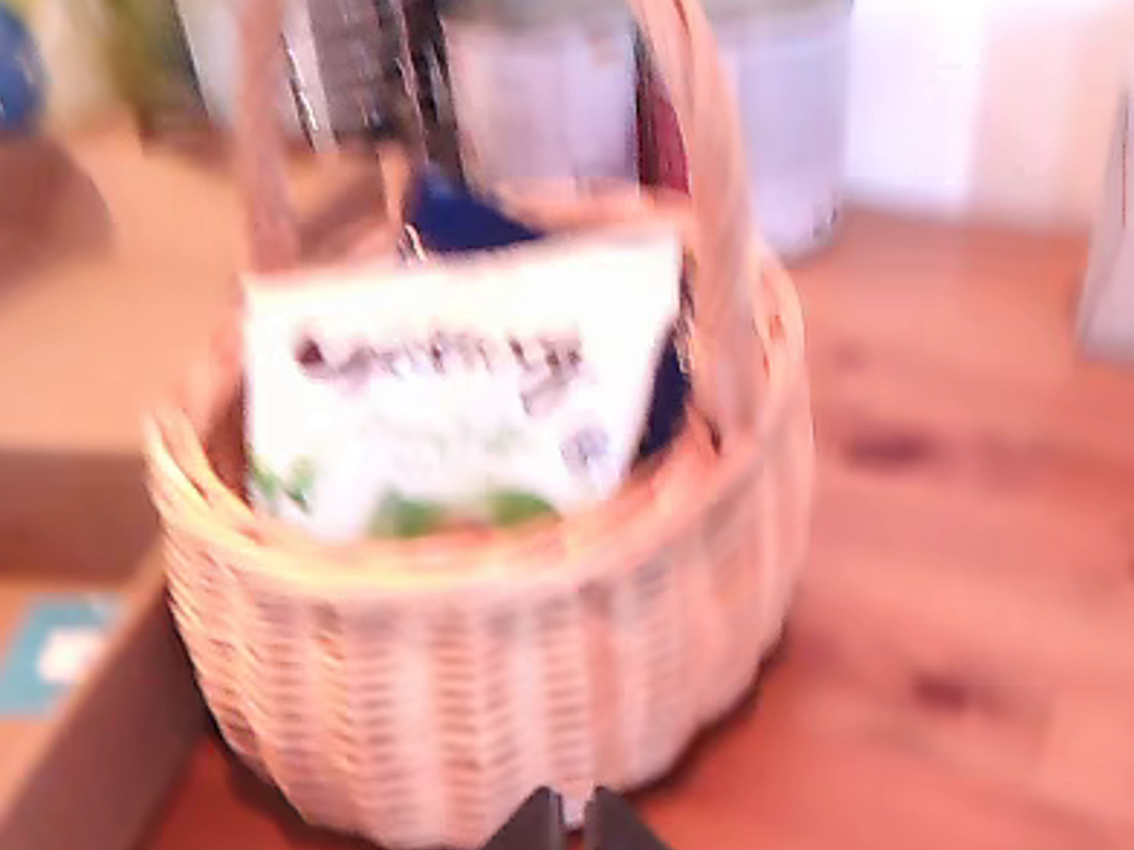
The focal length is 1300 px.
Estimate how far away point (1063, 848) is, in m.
0.38
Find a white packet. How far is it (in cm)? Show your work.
Position in the image: (470, 388)
Edges: (247, 415), (655, 367)
Size in the image = √((655 − 247)² + (415 − 367)²) = 411 px
True size ≈ 10.7 cm
Depth = focal length × true size ÷ size in the image = 1300 × 10.7 ÷ 411 = 33.8 cm
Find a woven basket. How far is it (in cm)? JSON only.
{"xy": [406, 683], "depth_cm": 34.2}
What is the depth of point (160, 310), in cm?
57.0
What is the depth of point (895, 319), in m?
0.62
